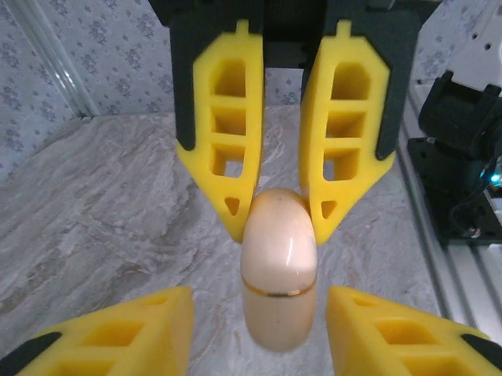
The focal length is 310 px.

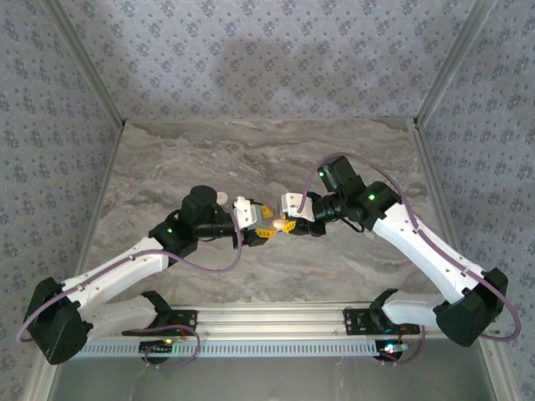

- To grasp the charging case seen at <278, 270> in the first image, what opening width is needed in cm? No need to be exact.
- 2 centimeters
